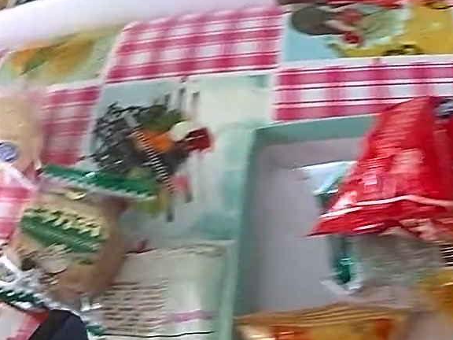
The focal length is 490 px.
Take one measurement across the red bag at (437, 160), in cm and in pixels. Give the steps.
True span ≈ 5.0 cm
Opposite edges: (432, 241), (441, 98)
Span in pixels = √((441 - 432)² + (241 - 98)²) = 143 px
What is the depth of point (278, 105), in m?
0.29
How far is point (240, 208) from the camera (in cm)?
21.3
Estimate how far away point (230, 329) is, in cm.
17.7
